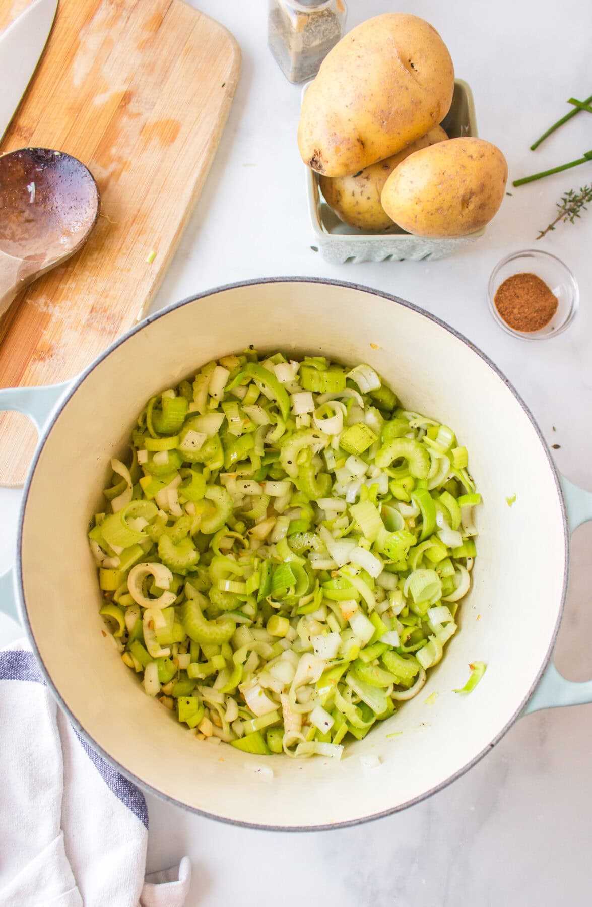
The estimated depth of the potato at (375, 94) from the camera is 16.7 inches.
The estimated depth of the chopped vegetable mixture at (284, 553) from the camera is 18.4 inches.
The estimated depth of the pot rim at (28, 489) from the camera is 15.4 inches.
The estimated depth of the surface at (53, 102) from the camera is 20.2 inches.
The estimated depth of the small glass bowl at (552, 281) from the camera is 20.8 inches.
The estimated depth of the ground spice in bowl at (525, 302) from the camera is 20.3 inches.
